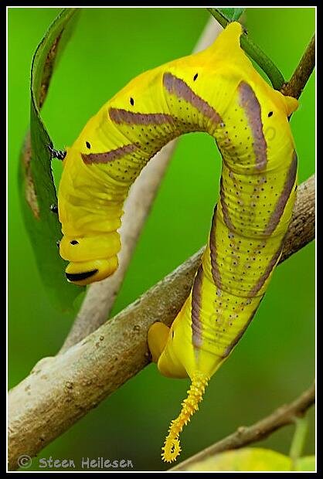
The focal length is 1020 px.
Q1. At what distance from the camera does the thin twig @ (129, 229) appear (m)?
A1. Estimated at 0.204 m.

Q2. am i right that the spot at (253, 220) is further from camera than the spot at (200, 171)
(yes/no)
A2. No.

Q3. depth of the green leaf @ (42, 168)
(Unit: m)
A3. 0.179 m, roughly.

